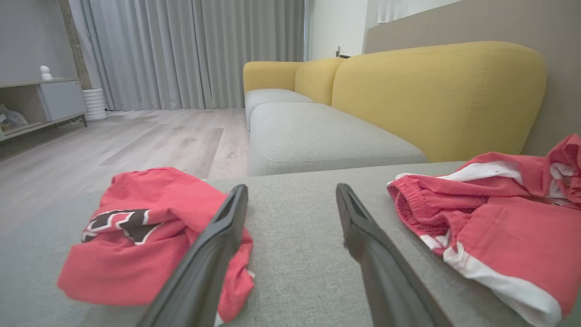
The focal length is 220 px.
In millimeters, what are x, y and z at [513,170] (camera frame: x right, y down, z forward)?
(260, -3, 248)

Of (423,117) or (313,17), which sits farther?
(313,17)

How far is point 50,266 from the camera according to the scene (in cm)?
22.5

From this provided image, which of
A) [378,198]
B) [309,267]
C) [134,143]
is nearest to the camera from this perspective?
[309,267]

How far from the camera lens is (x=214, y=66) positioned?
3261 mm

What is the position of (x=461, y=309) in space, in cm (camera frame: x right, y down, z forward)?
(14.9, 11.9, 18.6)

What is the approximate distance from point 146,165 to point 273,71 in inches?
73.19

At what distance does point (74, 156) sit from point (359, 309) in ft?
6.866

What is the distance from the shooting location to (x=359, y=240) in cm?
7.9

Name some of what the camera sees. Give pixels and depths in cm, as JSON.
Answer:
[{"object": "shorts", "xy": [499, 213], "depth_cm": 22.1}, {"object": "jersey", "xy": [150, 227], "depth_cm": 18.8}]

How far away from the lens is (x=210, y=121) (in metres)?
2.630

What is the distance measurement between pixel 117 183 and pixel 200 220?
16.7 cm

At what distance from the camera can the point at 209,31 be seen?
306.1 cm

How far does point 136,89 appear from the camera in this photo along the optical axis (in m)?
3.168

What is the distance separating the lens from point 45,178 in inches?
47.55

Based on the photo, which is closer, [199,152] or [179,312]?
[179,312]

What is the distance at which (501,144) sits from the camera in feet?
2.250

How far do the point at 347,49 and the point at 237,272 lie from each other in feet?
7.400
